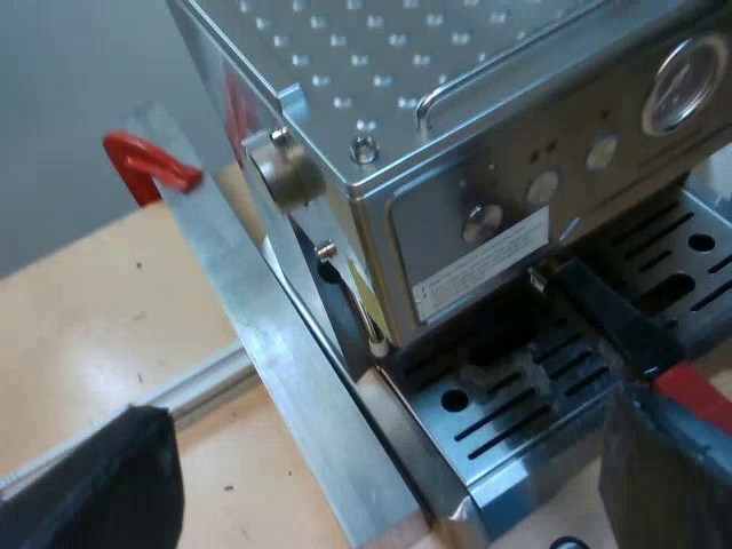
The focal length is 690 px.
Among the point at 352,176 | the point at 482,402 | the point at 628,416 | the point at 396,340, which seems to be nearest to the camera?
the point at 628,416

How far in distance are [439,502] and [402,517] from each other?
0.085 ft

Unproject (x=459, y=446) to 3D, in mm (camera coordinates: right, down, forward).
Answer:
(55, 102, 456)

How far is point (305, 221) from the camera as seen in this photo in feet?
1.15

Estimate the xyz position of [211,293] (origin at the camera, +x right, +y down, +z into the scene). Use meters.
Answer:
(-0.155, 0.001, 0.654)

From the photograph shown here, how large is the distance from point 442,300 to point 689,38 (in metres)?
0.14

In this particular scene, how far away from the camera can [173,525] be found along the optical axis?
0.11 metres

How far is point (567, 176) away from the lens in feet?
0.95

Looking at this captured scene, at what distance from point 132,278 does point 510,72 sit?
52.7 centimetres

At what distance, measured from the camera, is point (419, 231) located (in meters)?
0.26

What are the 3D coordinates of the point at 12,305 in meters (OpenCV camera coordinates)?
(-0.362, 0.014, 0.697)

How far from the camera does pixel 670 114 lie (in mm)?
301

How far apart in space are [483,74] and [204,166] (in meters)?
0.49

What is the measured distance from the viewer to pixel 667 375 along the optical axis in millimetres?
310

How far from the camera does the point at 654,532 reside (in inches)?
4.00

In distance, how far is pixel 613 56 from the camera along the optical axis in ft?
0.84

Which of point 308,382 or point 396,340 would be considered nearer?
point 396,340

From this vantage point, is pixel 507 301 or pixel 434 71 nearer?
pixel 434 71

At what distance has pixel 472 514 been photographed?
1.428 feet

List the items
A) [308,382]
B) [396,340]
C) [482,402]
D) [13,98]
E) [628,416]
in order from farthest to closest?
[13,98] → [308,382] → [482,402] → [396,340] → [628,416]

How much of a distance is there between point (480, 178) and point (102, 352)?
1.594 feet

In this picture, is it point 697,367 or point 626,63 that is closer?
point 626,63

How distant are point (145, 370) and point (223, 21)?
0.38 meters
